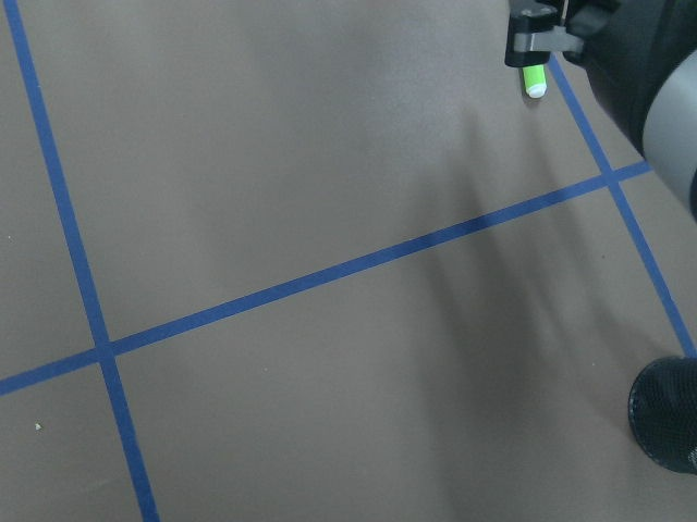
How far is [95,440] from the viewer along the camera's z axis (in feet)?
1.108

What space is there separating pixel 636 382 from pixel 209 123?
1.230 ft

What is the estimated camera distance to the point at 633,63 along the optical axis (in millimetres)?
207

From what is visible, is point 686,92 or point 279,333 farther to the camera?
point 279,333

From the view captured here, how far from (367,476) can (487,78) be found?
322 mm

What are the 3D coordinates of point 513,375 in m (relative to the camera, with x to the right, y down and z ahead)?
(0.120, 0.082, 0.369)

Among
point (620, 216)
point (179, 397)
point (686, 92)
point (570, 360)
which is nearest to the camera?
point (686, 92)

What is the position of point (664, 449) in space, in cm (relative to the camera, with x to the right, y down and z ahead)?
(22.0, 13.0, 35.0)

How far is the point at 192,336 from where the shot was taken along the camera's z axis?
0.356 m

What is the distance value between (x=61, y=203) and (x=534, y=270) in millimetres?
354

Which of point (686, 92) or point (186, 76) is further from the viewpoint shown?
point (186, 76)

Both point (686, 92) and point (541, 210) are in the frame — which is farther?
point (541, 210)

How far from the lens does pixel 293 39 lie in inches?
16.04

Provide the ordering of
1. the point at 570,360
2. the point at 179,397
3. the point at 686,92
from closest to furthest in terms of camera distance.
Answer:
the point at 686,92
the point at 179,397
the point at 570,360

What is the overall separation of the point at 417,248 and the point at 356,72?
5.97 inches

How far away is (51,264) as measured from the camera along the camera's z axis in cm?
35.8

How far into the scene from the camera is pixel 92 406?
1.122ft

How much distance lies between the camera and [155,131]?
38.3 cm

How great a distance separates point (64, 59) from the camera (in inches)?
15.28

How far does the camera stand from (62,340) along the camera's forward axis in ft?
1.144

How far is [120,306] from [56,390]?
69mm

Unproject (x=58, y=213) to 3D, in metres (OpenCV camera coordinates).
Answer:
(-0.210, -0.036, 0.365)

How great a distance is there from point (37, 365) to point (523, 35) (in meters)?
0.364
